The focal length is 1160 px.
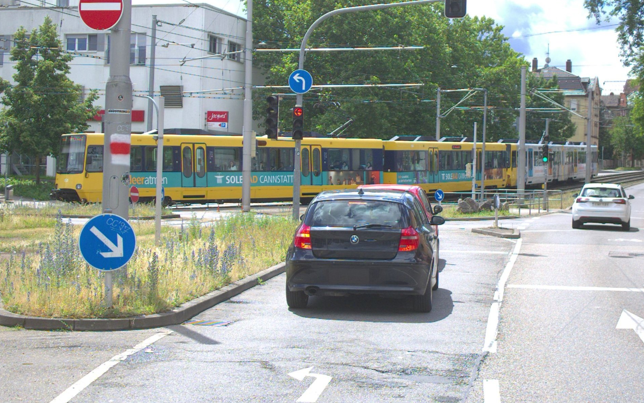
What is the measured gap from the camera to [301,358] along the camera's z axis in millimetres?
10071

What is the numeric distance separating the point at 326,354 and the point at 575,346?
251 cm

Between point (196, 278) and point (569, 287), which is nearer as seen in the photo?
point (196, 278)

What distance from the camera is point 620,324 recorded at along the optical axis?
41.8ft

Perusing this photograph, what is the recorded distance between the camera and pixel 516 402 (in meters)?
8.25

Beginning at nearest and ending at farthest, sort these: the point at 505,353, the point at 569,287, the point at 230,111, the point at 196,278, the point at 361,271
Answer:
the point at 505,353 < the point at 361,271 < the point at 196,278 < the point at 569,287 < the point at 230,111

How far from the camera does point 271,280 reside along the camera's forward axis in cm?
1693

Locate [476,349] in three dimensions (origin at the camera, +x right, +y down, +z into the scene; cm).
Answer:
(143, 136, 1079)

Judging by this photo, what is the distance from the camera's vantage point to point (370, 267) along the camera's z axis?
1292 centimetres

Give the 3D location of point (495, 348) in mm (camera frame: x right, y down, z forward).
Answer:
(1637, 1377, 10969)

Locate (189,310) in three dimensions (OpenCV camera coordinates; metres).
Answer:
(-1.44, 1.17, 12.66)

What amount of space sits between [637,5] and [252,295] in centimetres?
3695

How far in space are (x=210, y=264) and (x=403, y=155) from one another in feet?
155

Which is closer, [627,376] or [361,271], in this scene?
[627,376]

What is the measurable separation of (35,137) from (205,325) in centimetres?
5933

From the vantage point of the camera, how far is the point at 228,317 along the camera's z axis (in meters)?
13.1

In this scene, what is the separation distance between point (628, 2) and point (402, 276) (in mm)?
37833

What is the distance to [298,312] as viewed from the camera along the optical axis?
44.8 feet

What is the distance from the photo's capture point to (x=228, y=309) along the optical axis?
1373cm

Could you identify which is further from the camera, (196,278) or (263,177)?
(263,177)

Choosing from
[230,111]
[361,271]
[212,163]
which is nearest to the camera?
[361,271]

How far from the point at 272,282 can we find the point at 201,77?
63.3 meters

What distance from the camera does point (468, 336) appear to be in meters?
11.9
